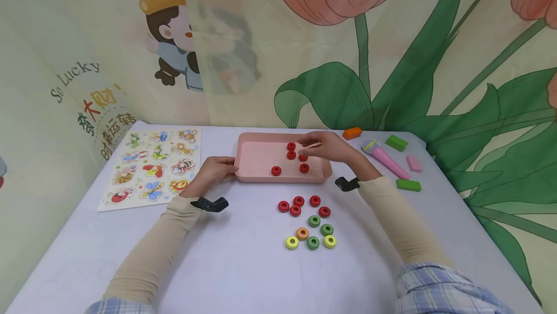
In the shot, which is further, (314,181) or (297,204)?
(314,181)

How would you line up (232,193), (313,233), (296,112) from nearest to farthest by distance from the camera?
(313,233)
(232,193)
(296,112)

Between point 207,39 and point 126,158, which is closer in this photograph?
point 207,39

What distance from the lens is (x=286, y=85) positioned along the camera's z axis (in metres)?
0.606

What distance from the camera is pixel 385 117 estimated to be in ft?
2.350

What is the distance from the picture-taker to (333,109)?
26.92 inches

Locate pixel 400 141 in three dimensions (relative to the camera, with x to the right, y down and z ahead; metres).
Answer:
(0.409, -0.058, 0.691)

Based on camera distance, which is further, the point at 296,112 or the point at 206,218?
the point at 296,112

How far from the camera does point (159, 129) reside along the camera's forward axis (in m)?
0.669

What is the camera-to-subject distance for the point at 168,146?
618 millimetres

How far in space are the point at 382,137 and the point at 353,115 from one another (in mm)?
148

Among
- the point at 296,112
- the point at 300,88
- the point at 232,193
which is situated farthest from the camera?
the point at 296,112

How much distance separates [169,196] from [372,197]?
0.473 metres

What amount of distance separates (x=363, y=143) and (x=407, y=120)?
0.201 m

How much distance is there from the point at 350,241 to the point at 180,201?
0.385 meters

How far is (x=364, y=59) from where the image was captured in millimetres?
549

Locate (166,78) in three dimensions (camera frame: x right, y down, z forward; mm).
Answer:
(-313, -243, 565)

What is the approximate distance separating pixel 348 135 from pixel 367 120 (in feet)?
0.288

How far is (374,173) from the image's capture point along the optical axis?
0.425m

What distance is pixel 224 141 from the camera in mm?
646

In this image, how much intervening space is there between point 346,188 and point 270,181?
0.686ft

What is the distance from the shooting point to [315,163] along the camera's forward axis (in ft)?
2.048

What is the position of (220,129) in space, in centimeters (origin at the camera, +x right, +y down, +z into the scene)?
(-19.8, -10.2, 68.6)
